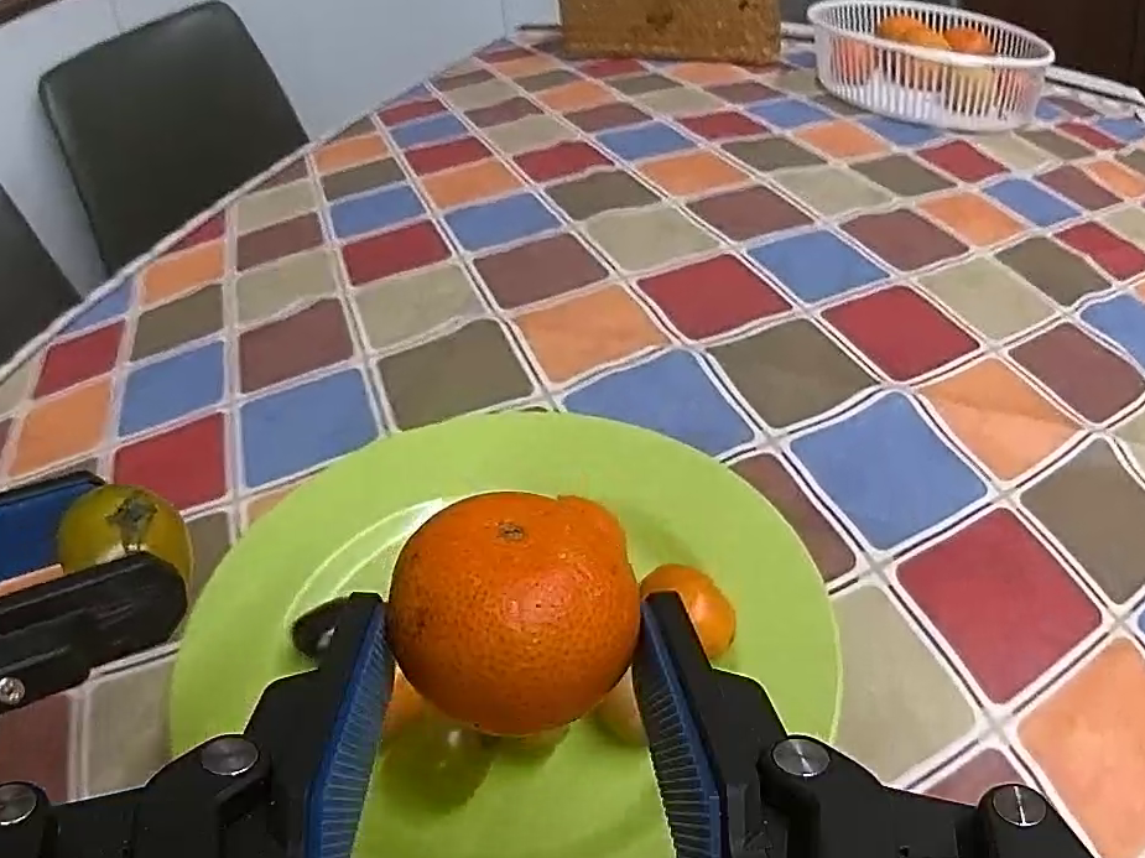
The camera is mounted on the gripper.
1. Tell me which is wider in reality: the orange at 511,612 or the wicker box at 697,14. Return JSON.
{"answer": "wicker box"}
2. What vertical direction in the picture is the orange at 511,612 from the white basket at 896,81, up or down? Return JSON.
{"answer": "down"}
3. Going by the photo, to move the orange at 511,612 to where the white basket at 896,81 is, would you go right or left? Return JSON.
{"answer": "right"}
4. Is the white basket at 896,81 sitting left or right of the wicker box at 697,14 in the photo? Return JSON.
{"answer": "right"}
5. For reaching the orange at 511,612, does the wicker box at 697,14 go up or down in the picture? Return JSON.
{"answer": "down"}
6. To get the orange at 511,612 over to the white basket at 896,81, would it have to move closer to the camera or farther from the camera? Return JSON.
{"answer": "farther"}
